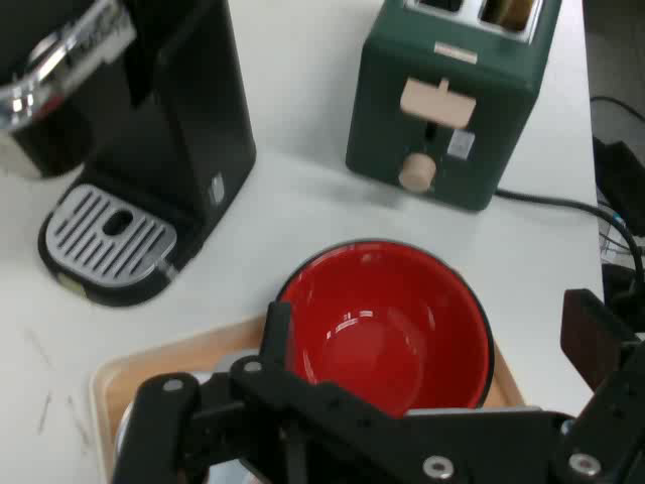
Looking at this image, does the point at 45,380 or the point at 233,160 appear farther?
the point at 233,160

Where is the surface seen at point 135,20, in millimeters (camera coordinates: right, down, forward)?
(-102, -121, 336)

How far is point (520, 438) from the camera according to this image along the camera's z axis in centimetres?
10.9

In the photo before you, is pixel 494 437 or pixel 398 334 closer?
pixel 494 437

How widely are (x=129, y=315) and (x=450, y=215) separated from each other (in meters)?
0.288

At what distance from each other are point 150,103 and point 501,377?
32.5 centimetres

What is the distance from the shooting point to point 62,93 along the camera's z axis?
1.012 feet

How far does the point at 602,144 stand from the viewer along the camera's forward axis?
1.311 m

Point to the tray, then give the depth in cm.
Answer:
(151, 363), 46.4 cm

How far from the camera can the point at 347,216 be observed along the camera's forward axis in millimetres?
542

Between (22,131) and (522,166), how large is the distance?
436 mm

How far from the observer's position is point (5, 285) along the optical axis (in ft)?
1.617

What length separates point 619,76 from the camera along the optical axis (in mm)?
1479

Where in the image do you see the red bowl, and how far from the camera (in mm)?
[388, 329], 476 mm

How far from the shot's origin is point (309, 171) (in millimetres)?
563

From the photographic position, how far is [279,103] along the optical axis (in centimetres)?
60.2

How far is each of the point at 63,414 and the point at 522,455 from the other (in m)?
0.417

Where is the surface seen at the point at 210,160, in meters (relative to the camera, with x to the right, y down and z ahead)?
(-0.086, -0.061, 0.465)
